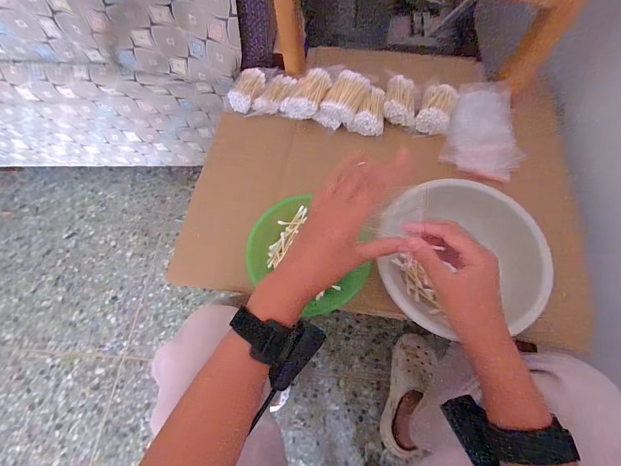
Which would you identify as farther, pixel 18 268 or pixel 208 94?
pixel 18 268

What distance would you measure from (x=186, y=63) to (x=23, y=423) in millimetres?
969

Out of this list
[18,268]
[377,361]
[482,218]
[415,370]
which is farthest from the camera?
[18,268]

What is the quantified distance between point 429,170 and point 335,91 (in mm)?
196

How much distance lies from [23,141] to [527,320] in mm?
1276

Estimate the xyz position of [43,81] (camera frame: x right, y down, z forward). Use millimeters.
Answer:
(-613, -347, 689)

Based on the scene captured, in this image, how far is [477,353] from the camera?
28.4 centimetres

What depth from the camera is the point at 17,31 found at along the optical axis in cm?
58.1

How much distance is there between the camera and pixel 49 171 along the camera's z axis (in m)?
1.05

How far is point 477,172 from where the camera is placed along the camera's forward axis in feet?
1.51

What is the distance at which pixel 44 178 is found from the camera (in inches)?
42.01

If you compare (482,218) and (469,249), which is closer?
(469,249)

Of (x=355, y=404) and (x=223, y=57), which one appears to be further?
(x=355, y=404)

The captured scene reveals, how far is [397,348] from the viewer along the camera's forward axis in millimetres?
757

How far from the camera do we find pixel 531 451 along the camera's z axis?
0.855ft

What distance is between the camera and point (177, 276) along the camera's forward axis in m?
0.91

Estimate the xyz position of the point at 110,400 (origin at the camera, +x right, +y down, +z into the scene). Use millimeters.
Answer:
(-520, 436, 781)

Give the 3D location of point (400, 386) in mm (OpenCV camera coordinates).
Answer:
(209, 356, 696)

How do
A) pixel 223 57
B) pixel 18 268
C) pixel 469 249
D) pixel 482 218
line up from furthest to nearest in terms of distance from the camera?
pixel 18 268 > pixel 223 57 > pixel 482 218 > pixel 469 249

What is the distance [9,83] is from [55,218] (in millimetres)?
448

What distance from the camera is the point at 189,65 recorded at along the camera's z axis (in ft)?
2.03

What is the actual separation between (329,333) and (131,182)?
84.3 cm

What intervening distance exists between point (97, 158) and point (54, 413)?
0.72 meters
